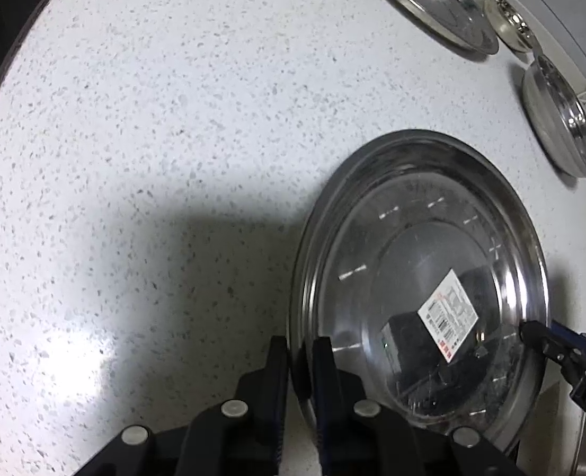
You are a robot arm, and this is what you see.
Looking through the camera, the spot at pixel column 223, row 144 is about 139 millimeters away.
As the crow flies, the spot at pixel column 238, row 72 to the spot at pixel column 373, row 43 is 110 millimeters.
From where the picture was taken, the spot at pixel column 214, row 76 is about 145 millimeters away.
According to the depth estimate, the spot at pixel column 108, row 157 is 119 millimeters from the camera.
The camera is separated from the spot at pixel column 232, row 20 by 158 millimeters.
